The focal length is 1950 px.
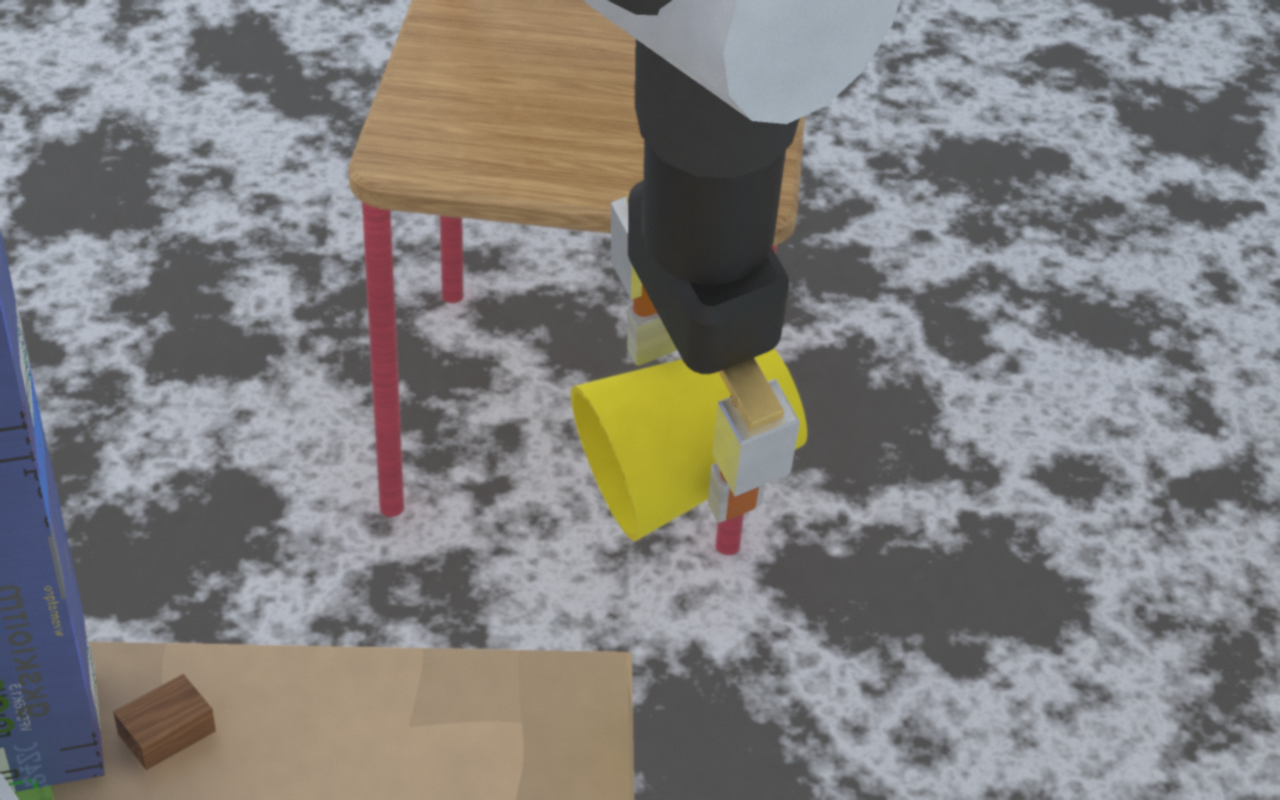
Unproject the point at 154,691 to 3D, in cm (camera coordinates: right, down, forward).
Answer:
(-19.7, 11.8, 79.2)

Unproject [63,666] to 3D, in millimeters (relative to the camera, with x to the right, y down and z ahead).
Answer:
(-215, 99, 727)

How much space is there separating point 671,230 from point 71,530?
166.8cm

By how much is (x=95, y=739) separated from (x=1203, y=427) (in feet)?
6.05

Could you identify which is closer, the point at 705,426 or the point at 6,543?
the point at 6,543

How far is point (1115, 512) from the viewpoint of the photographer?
2.25 m

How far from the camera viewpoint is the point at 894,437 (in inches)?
91.62

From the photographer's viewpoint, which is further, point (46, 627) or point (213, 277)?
point (213, 277)

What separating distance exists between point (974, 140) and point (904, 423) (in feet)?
2.04

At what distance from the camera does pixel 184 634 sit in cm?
205.0

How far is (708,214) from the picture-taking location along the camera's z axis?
0.61 metres

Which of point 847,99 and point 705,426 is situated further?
point 847,99

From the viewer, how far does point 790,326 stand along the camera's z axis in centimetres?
247.0

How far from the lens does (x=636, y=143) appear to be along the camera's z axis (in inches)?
76.82

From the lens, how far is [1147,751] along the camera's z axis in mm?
1998

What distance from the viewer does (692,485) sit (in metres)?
0.76

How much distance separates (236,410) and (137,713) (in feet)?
5.09
